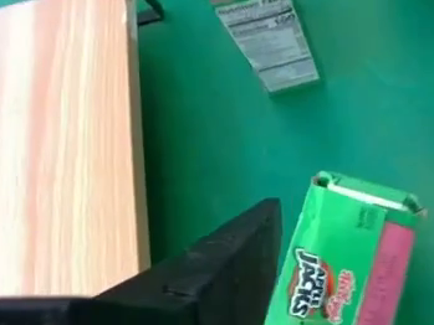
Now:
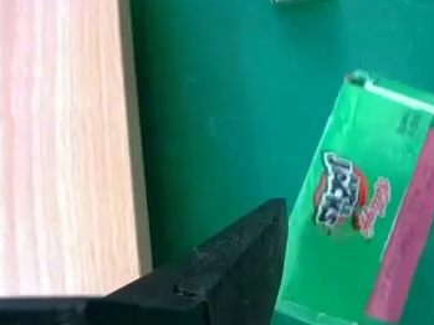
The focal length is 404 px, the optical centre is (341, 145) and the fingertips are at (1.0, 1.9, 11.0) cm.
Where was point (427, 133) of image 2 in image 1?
[383, 225]
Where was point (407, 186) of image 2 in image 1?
[368, 276]
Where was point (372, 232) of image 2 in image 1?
[339, 319]
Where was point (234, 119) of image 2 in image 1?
[234, 200]
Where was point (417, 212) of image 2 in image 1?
[380, 299]
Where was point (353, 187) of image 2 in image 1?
[321, 280]
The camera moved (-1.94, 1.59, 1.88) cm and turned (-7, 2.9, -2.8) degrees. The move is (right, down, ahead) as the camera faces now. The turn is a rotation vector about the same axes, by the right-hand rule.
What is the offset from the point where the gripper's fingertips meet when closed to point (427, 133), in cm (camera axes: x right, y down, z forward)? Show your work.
Same point in image 1: (383, 225)
Lens distortion: small
Corrected for the turn = (383, 225) rotated by (7, -2.9, 2.8) degrees = (359, 176)
Disparity in x = 359 − 427 = -68 px
Pixels from centre = 359 − 341 = 18 px
Depth = (focal length × move right − pixels from centre × move ahead) ÷ disparity = (404 × (-1.94) − 18 × 1.88) ÷ (-68) = (-783.76 − 33.84) ÷ (-68) = -817.6 ÷ (-68) = 12.0 cm
Right of the camera = (x − centre x) × depth ÷ focal length = (427 − 341) × 12.0 ÷ 404 = 2.6 cm
Down from the camera = (y − centre y) × depth ÷ focal length = (133 − 145) × 12.0 ÷ 404 = -0.4 cm
From the fingertips = (right, down, depth) − fingertips = (2.6, -0.4, 12.0) − (1.0, 1.9, 11.0) = (1.6, -2.3, 1.0) cm
If I closed now, would that point be between the fingertips? no
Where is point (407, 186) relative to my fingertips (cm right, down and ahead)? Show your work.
Same point in image 1: (368, 276)
Lens distortion: small
Corrected for the turn = (368, 276) rotated by (7, -2.9, 2.8) degrees = (342, 224)
Disparity in x = 342 − 407 = -65 px
Pixels from centre = 342 − 341 = 1 px
Depth = (focal length × move right − pixels from centre × move ahead) ÷ disparity = (404 × (-1.94) − 1 × 1.88) ÷ (-65) = (-783.76 − 1.88) ÷ (-65) = -785.64 ÷ (-65) = 12.1 cm
Right of the camera = (x − centre x) × depth ÷ focal length = (407 − 341) × 12.1 ÷ 404 = 2.0 cm
Down from the camera = (y − centre y) × depth ÷ focal length = (186 − 145) × 12.1 ÷ 404 = 1.2 cm
From the fingertips = (right, down, depth) − fingertips = (2.0, 1.2, 12.1) − (1.0, 1.9, 11.0) = (1.0, -0.7, 1.1) cm
If I closed now, would that point be between the fingertips? maybe
